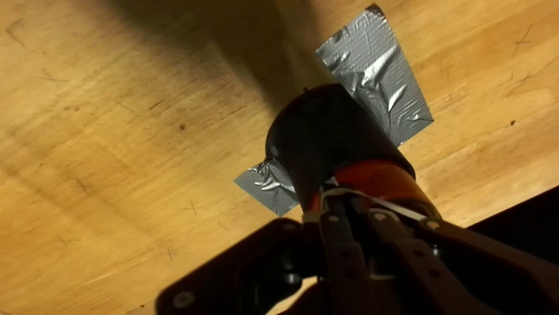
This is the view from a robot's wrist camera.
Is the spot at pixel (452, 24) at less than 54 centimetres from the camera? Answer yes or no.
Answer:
Yes
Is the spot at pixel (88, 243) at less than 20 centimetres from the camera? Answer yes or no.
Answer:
No
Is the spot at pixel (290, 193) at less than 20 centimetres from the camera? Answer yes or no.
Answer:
No
